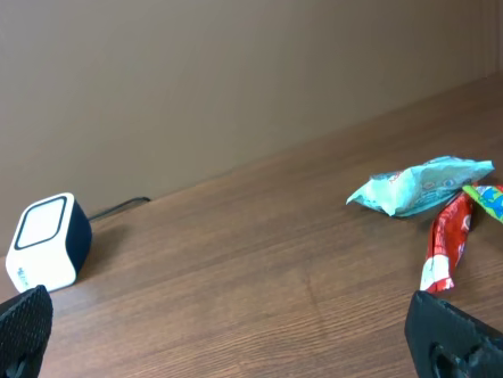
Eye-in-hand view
How far do I need to slide sideways to line up with the red packet at (451, 226)? (in centimeters) Count left as positive.
=> -20.1
I need to line up with the teal packet at (405, 191). How far sideways? (in centimeters) Use signs: + is left.
=> -17.0
By how much should the gripper move forward to bring its tips level with the red packet at (451, 226)? (in centimeters)
=> 21.3
